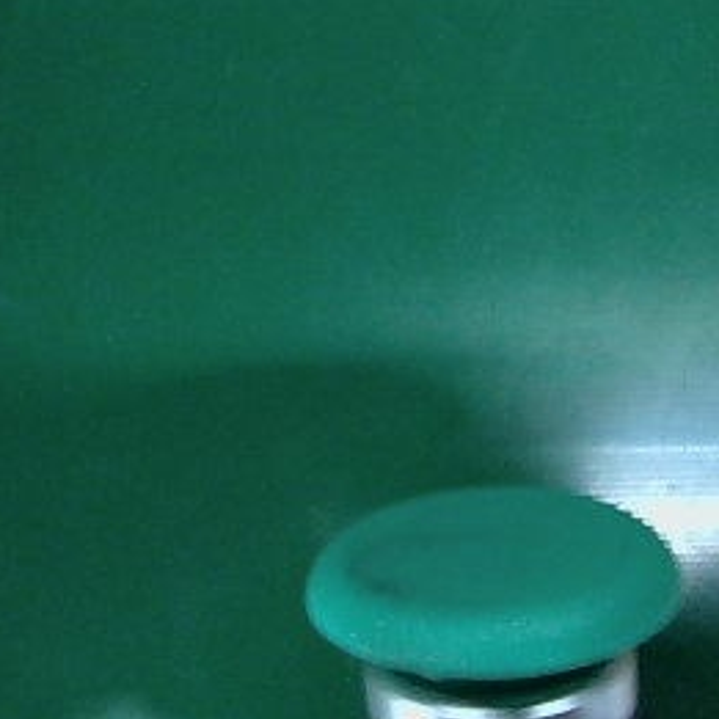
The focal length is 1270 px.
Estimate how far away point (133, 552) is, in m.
0.160
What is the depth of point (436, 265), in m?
0.161
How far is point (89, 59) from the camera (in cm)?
15.1
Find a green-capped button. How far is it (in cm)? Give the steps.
Position in the image: (511, 582)
Endpoints: (309, 584), (679, 584)
Apparent size = 679 - 309 = 370 px
Actual size ≈ 4.1 cm
Distance from the camera = focal length * actual size / apparent size = 1270 * 4.1 / 370 = 14.1 cm
